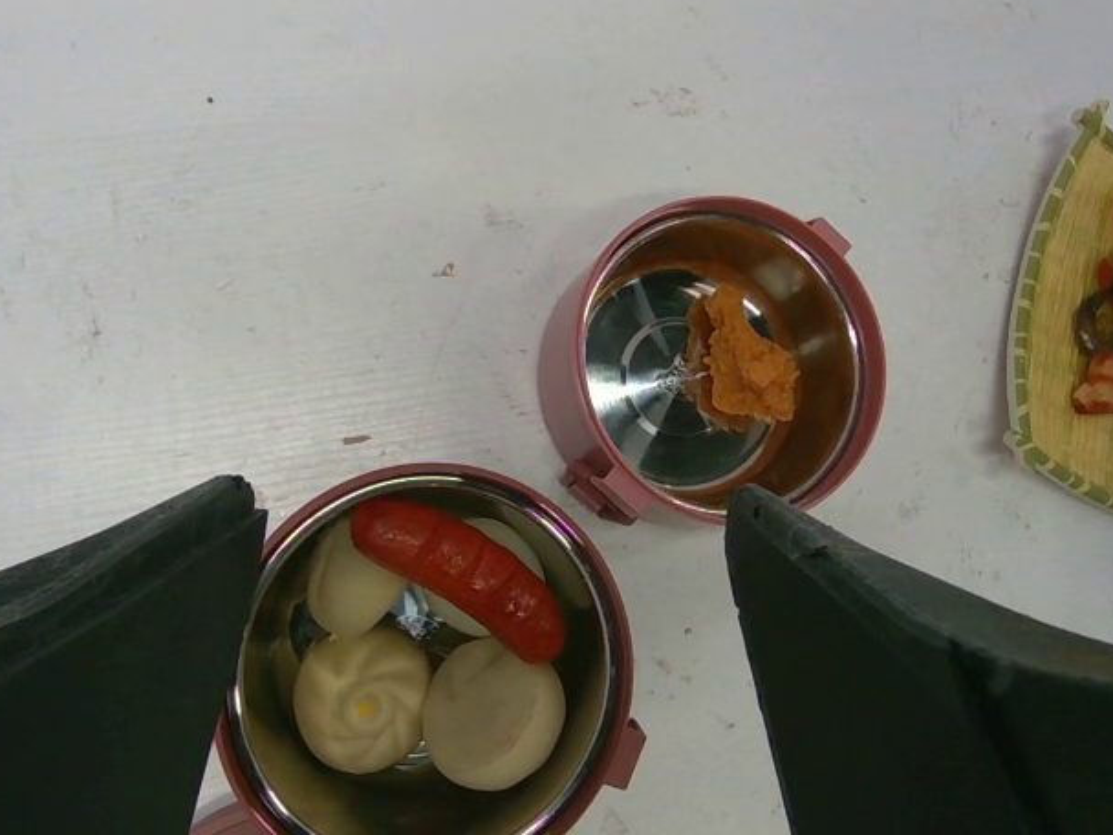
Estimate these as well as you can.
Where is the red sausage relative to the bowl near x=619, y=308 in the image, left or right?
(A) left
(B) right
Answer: (A)
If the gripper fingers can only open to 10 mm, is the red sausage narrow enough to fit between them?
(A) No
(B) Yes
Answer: (A)
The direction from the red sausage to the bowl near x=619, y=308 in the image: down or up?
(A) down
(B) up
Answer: (B)
